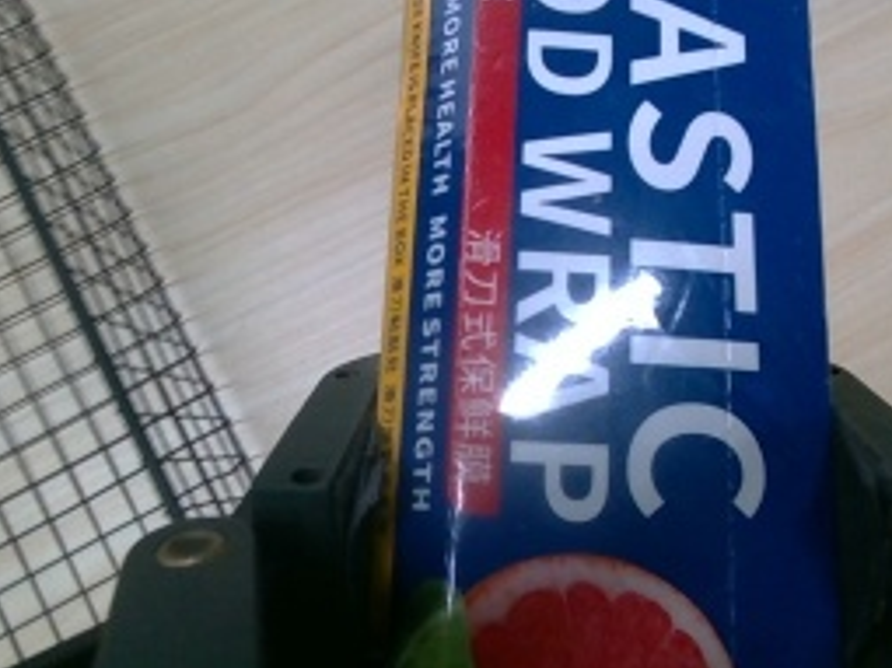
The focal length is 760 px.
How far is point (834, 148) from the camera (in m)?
0.26
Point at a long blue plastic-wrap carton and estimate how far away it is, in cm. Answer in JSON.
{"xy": [624, 292], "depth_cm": 8.4}
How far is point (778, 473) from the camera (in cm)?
8.1
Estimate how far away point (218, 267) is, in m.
0.25
